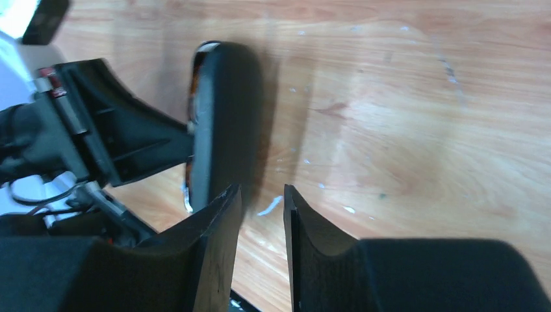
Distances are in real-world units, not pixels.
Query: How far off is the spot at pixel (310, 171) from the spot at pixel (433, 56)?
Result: around 10.8 cm
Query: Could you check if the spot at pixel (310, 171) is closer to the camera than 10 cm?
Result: no
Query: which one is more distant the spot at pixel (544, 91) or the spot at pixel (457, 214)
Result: the spot at pixel (457, 214)
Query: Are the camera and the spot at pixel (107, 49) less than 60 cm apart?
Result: yes
